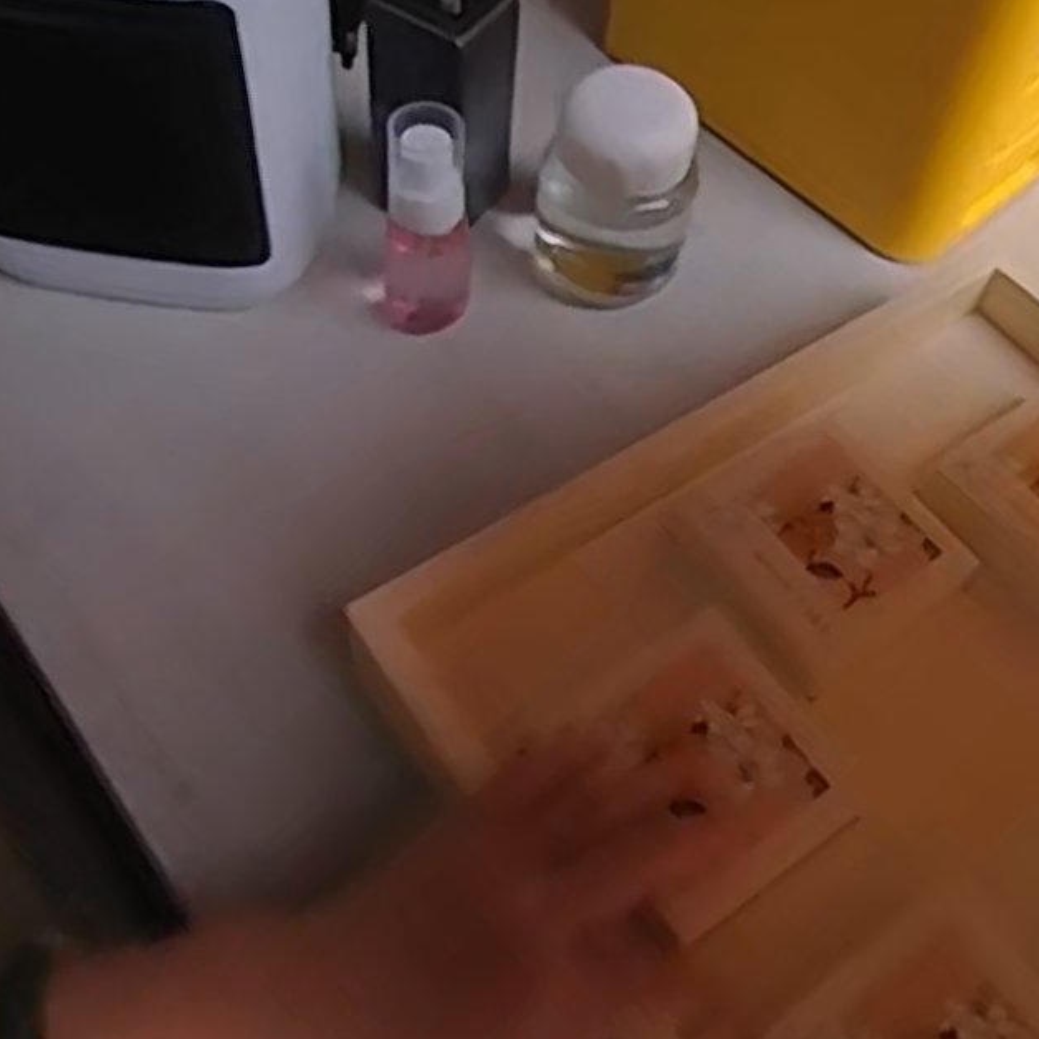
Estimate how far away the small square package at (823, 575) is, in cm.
49.3
